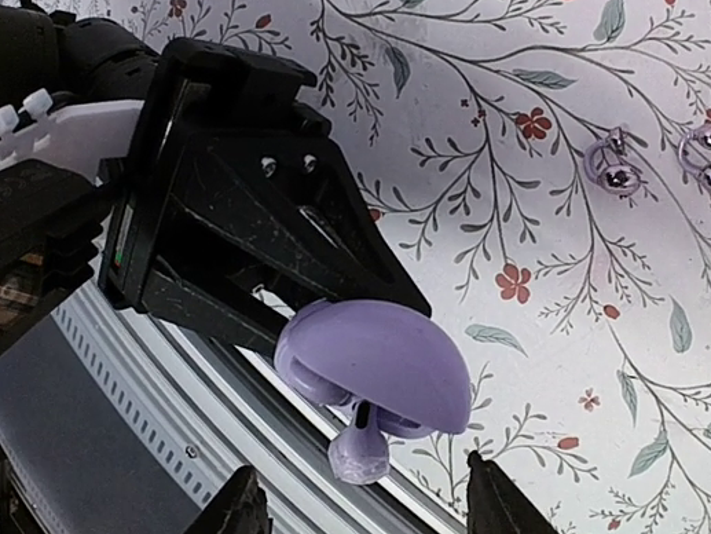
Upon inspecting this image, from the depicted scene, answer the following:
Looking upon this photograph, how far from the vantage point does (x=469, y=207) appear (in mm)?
214

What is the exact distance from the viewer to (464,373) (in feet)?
0.333

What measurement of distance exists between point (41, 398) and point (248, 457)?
1.015 ft

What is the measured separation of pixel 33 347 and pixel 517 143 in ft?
1.634

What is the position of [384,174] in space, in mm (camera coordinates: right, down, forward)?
(14, -46, 229)

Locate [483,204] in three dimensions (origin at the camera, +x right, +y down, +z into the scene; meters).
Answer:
(0.059, -0.029, 0.210)

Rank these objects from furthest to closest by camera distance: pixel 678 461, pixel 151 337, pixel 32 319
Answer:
pixel 151 337 → pixel 678 461 → pixel 32 319

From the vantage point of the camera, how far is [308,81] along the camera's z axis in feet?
0.530

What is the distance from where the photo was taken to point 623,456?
0.196m

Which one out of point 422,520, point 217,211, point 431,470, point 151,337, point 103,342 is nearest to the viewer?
point 217,211

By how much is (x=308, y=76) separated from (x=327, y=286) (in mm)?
84

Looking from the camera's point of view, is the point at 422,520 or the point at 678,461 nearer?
the point at 678,461

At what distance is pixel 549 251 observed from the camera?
20.0 centimetres

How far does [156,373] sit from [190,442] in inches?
2.28

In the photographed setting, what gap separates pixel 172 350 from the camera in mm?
315

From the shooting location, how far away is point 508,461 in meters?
0.223

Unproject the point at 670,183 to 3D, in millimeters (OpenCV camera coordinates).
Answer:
(138, -35, 172)

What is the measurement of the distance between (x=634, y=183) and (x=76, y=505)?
629 mm

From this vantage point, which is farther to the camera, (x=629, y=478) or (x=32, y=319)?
(x=629, y=478)

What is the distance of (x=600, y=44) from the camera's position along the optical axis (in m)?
0.175

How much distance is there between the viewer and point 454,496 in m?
0.239

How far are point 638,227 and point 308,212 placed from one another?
0.470 ft

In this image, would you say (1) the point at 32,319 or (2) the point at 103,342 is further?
(2) the point at 103,342
